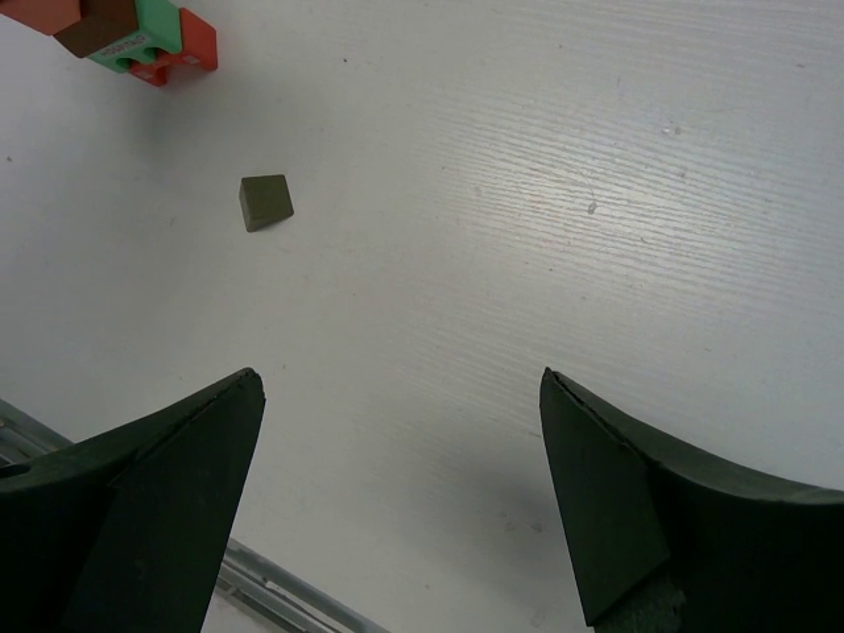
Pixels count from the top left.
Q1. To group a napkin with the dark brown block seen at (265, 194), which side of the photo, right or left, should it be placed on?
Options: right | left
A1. left

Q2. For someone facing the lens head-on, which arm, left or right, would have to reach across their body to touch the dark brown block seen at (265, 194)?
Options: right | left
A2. left

